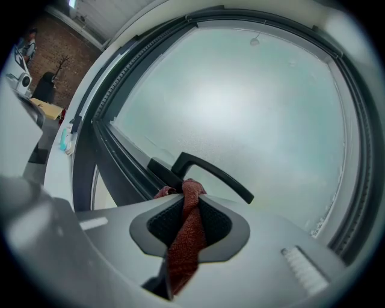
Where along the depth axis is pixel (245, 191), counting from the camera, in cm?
Maybe 9.7 cm.
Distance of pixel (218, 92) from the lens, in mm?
Its depth is about 182 mm.
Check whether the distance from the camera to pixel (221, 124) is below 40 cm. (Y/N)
Y
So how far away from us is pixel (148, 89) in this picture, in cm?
26.9 cm, roughly.
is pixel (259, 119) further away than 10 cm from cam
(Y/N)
Y
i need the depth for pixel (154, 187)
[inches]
Depth: 4.9 in.
